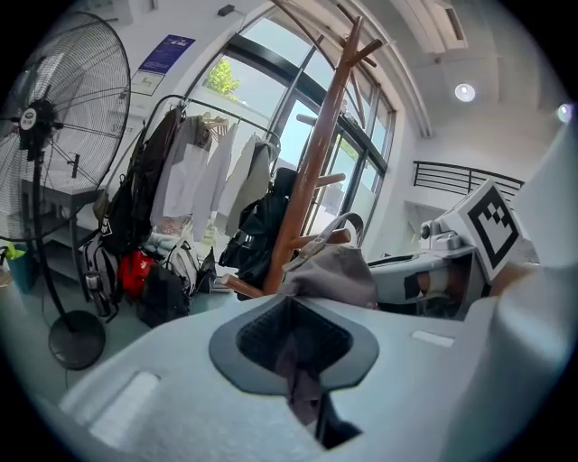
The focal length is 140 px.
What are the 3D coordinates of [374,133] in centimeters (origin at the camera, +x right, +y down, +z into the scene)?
(171.3, -195.3, 211.8)

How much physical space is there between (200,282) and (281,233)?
40.47 inches

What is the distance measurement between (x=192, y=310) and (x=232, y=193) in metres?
0.861

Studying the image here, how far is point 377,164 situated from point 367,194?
2.239ft

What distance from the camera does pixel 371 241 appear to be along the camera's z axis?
251.0 centimetres

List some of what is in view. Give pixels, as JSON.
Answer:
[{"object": "blue sign", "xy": [166, 54]}]

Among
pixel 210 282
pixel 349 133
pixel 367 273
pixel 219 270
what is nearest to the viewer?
pixel 367 273

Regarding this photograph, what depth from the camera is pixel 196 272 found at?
0.889 m

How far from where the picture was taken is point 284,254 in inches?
8.20

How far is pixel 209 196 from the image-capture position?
0.698 m

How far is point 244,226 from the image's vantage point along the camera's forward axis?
21.4cm

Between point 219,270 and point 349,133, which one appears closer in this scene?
point 219,270

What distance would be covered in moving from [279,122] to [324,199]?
3.759ft

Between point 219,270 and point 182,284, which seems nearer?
point 182,284

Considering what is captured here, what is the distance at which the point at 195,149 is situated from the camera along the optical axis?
70.8 centimetres

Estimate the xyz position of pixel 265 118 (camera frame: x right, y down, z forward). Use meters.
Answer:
(-0.243, -1.201, 1.210)

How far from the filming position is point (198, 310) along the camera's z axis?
793mm

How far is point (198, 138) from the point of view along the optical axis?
0.672 metres
